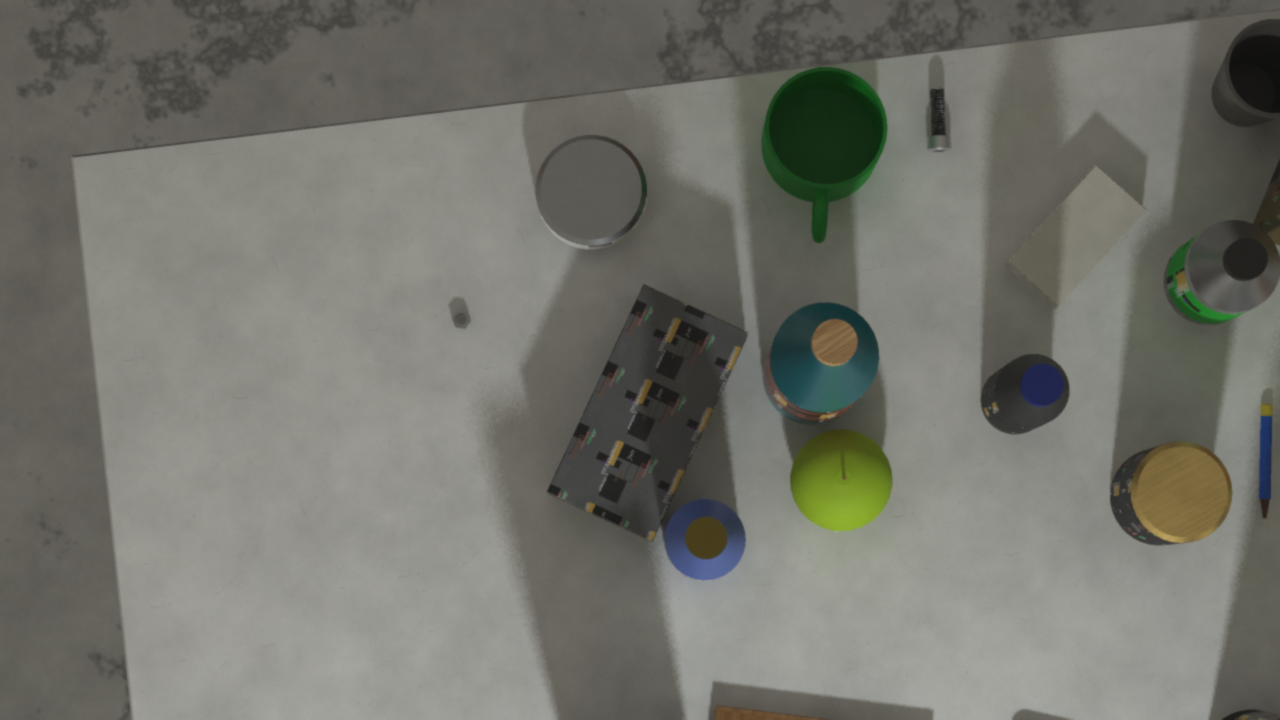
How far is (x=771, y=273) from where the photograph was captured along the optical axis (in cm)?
229.1

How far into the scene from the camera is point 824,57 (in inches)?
121.34

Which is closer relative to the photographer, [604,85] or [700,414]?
[700,414]

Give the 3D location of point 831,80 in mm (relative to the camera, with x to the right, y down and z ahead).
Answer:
(145, -212, 2258)

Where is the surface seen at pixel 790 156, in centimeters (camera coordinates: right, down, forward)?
(11.6, -15.7, 229.4)

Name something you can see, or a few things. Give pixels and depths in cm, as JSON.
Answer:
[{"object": "bottle", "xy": [1222, 273], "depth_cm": 215.5}]

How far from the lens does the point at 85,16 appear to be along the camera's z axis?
309.1cm

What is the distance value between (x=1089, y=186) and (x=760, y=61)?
2.824ft

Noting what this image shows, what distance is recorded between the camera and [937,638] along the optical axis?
89.26 inches

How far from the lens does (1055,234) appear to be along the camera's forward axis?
2.266 metres

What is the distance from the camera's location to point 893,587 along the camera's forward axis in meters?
2.271

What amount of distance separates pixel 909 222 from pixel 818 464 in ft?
0.702

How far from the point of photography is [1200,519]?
216.3cm

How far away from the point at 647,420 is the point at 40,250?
42.03 inches

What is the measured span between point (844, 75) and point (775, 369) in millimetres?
262

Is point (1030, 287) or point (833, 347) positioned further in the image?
point (1030, 287)

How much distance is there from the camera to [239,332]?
229.0 cm

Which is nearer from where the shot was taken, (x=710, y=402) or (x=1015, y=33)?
(x=710, y=402)
